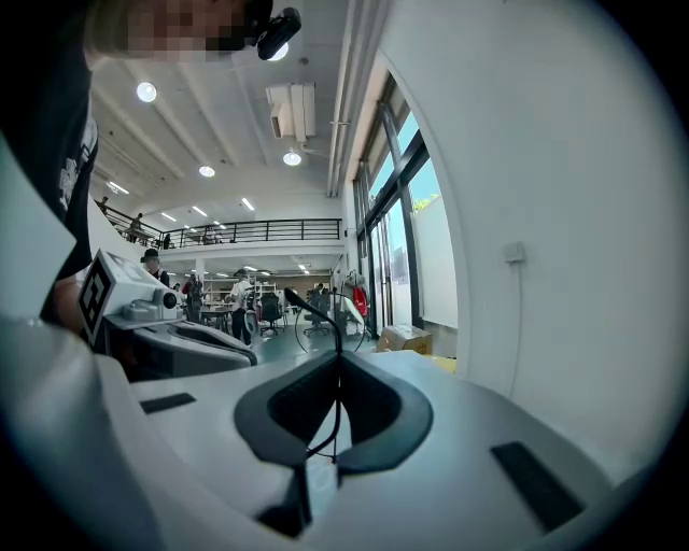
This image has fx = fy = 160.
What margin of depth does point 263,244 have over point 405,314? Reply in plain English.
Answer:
The gap is 2.88 m.
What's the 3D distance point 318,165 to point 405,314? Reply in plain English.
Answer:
About 5.33 m, straight-line.
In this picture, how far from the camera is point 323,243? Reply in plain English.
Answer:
5.26 m from the camera.
